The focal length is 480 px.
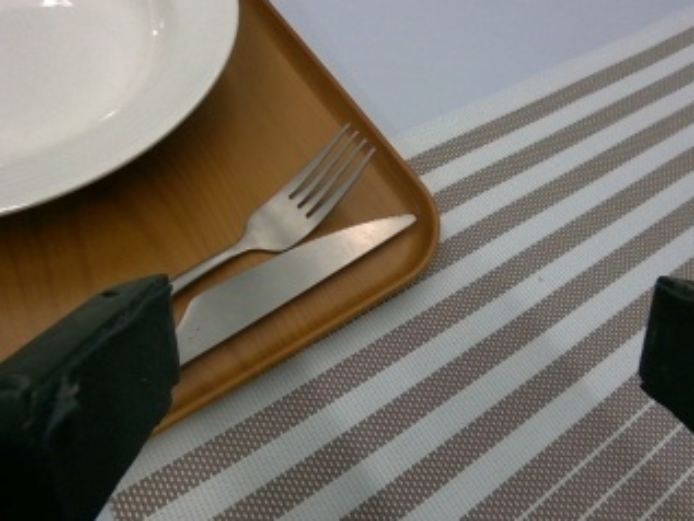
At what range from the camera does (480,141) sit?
0.793 feet

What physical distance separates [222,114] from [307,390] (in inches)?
5.37

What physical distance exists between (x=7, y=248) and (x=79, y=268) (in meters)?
0.030

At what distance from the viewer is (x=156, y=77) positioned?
21.1cm

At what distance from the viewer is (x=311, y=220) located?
0.203 metres

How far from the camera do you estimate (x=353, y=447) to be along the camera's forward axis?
16.9 cm

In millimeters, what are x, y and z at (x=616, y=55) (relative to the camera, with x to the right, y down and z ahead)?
(166, -126, 284)

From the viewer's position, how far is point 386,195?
0.706 ft

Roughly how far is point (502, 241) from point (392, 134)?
7.7 centimetres

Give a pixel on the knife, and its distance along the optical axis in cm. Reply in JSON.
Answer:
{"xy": [305, 265], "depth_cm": 19.2}

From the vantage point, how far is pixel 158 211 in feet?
0.662

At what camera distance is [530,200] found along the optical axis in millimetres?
226

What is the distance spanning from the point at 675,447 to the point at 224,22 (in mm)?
252

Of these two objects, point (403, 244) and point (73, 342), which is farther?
point (403, 244)

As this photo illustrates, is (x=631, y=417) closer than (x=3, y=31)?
Yes

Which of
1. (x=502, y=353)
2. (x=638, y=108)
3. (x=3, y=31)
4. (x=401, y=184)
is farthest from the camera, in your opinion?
(x=638, y=108)

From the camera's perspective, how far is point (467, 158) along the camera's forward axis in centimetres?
23.5

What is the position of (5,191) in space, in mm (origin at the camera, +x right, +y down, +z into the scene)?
(-116, -24, 165)
